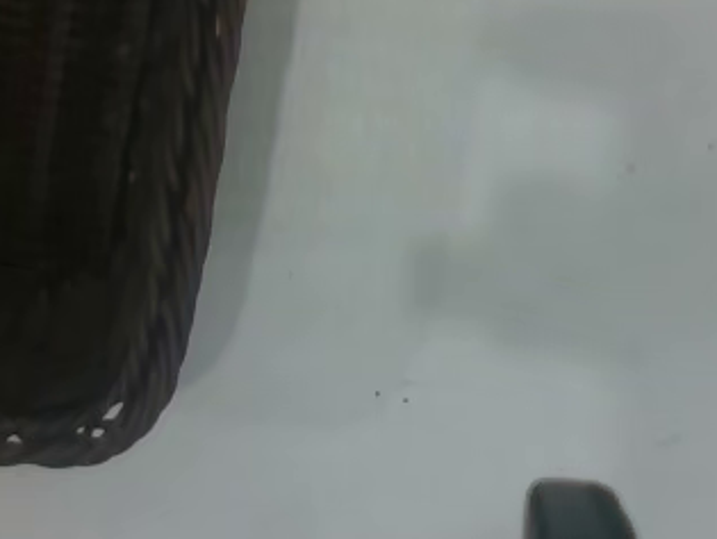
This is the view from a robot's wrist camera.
[request] Depth to the spot at (x=433, y=60), please.
1) 267 mm 2) 784 mm 3) 457 mm
[reply] 3
[request] Is it the spot at (x=419, y=119) or the spot at (x=171, y=101) that's farther from the camera?
1) the spot at (x=171, y=101) 2) the spot at (x=419, y=119)
[reply] 2
[request] Give me the direct distance from the spot at (x=419, y=119) to the spot at (x=433, y=60).
[reply] 20 mm
[request] In the actual world, the spot at (x=597, y=405) is how far from the spot at (x=94, y=285)?
1) 65 mm 2) 106 mm 3) 279 mm 4) 172 mm
[reply] 4
[request] Is distance camera to the spot at (x=554, y=10) smaller than 900 mm?
1) No 2) Yes
[reply] 2
[request] Work out how far the spot at (x=260, y=192) is from the camera's viewpoint.
1) 465 mm 2) 1830 mm 3) 734 mm 4) 1159 mm
[reply] 1
[request] Can you tell how far the spot at (x=94, y=285) is from the camera?
1) 450 mm 2) 979 mm
[reply] 1
